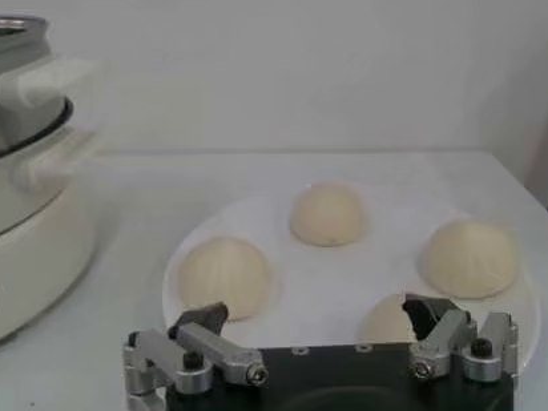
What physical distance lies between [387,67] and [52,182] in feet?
1.494

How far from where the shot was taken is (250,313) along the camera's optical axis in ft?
1.207

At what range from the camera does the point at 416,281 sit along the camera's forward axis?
400 millimetres

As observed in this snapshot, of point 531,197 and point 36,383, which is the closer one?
point 36,383

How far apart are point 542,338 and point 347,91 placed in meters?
0.413

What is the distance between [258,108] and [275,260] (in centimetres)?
29.4

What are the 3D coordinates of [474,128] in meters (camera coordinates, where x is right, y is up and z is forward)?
(0.303, 0.116, 0.647)

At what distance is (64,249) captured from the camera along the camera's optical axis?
40.0cm

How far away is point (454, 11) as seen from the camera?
561 mm

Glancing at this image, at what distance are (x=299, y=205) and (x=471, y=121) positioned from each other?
330 mm

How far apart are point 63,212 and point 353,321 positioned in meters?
0.270

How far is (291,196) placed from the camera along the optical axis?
0.538 m

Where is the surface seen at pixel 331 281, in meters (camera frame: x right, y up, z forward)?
(0.054, -0.070, 0.406)

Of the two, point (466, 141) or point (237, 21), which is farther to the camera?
point (466, 141)

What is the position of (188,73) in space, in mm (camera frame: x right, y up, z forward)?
(-122, 188, 631)

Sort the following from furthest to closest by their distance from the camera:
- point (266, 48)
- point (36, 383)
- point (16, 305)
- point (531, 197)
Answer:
point (266, 48) > point (531, 197) > point (16, 305) > point (36, 383)

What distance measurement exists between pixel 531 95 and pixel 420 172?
198mm

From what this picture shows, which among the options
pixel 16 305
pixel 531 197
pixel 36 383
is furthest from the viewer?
pixel 531 197

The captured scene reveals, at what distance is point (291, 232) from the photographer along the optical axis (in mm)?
481

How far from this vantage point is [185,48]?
0.612 m

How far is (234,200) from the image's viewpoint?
0.557 meters

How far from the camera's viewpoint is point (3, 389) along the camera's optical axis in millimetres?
319

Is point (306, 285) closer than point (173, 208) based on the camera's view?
Yes
